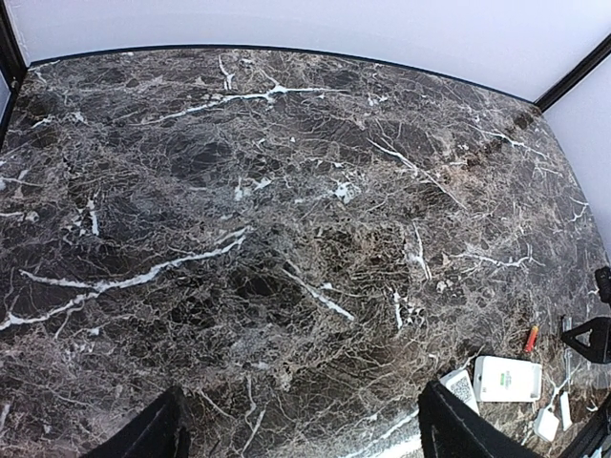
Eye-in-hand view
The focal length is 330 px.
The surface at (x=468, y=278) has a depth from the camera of 0.371 m.
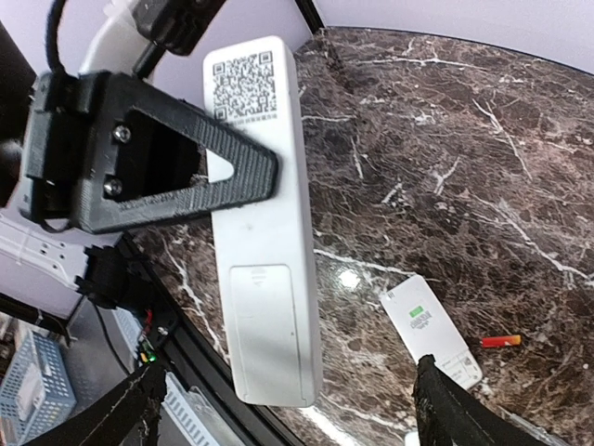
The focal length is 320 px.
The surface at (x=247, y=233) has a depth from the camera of 0.115 m.
